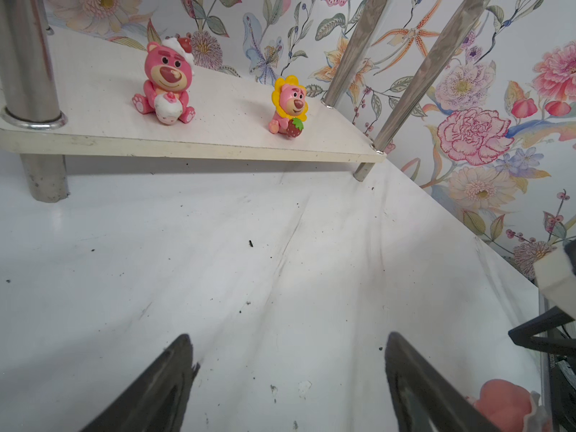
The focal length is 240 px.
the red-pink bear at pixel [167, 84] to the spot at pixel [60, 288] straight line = 16 cm
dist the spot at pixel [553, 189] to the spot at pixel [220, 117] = 70 cm
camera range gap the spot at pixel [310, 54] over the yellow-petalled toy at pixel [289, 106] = 41 cm
